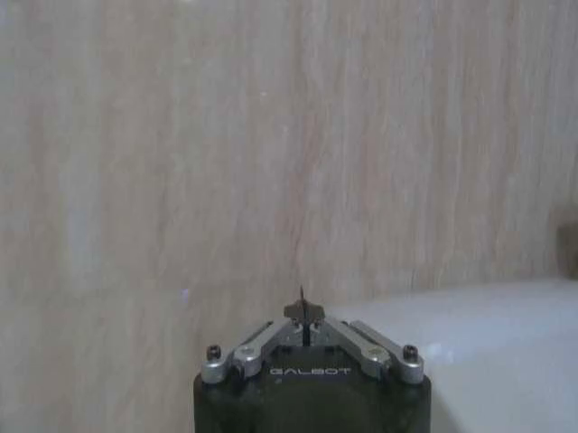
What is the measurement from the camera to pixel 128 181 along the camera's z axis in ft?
1.212

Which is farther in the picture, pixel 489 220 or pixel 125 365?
pixel 489 220

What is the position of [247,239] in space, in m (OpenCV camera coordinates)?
(-0.064, 0.019, 0.421)

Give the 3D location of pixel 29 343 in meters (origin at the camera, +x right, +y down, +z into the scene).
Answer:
(-0.310, 0.108, 0.346)

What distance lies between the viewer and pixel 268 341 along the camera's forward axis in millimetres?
147

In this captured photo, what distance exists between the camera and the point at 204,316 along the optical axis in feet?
1.340

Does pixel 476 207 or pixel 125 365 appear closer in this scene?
pixel 125 365

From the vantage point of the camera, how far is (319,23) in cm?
43.0

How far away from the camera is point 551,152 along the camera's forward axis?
0.592 metres

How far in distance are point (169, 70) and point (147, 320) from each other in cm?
24.6

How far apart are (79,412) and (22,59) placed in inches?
12.64

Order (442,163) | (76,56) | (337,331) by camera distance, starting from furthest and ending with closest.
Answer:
(442,163) > (76,56) > (337,331)

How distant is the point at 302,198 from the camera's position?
1.453 ft

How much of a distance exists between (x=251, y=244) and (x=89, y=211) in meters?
0.203

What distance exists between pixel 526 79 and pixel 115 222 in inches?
28.67

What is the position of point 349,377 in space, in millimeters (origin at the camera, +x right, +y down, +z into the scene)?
(26, 52, 130)

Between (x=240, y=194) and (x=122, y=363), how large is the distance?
0.226 meters

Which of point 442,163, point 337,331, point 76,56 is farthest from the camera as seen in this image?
point 442,163

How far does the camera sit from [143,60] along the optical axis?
366 mm

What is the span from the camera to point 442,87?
0.497 meters

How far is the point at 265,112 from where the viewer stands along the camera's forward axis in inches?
16.52

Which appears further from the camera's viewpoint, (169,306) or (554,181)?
(554,181)

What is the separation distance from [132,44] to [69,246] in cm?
20.1
